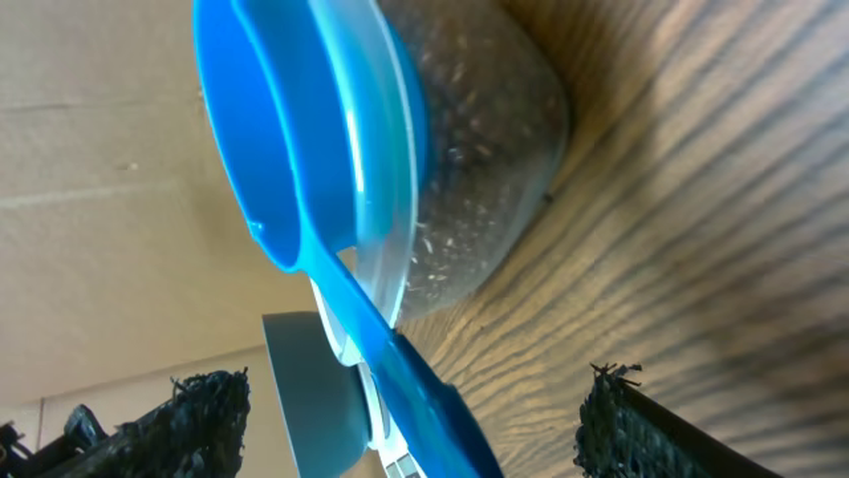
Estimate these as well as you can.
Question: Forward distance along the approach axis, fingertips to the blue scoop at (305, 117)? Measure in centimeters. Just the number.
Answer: 4.2

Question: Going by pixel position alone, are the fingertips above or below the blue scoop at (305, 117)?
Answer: below

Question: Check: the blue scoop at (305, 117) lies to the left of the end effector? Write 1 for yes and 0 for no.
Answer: 1

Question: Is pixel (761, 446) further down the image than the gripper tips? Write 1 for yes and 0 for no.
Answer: 1

